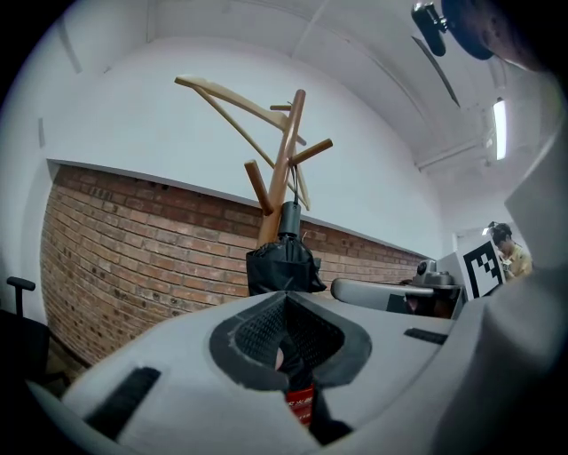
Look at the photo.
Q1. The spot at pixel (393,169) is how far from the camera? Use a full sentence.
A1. The spot at pixel (393,169) is at a depth of 1.066m.

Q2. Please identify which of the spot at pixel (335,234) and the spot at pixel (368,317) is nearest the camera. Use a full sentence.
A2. Looking at the spot at pixel (335,234) and the spot at pixel (368,317), what sits nearer the lens is the spot at pixel (368,317).

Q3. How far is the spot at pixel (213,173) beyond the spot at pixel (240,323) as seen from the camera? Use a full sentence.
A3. Subtracting the depth of the spot at pixel (240,323) from that of the spot at pixel (213,173) gives 0.427m.

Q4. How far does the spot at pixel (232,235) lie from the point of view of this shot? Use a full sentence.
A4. In camera coordinates, the spot at pixel (232,235) has a depth of 0.601m.

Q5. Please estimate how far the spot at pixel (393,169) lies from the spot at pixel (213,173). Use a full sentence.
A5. The spot at pixel (213,173) lies at a distance from the spot at pixel (393,169) of about 1.549m.

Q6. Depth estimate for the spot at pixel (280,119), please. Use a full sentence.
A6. The spot at pixel (280,119) has a depth from the camera of 0.262m.

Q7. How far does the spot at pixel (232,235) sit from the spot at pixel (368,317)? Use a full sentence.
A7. The segment joining the spot at pixel (368,317) and the spot at pixel (232,235) has a length of 0.611m.

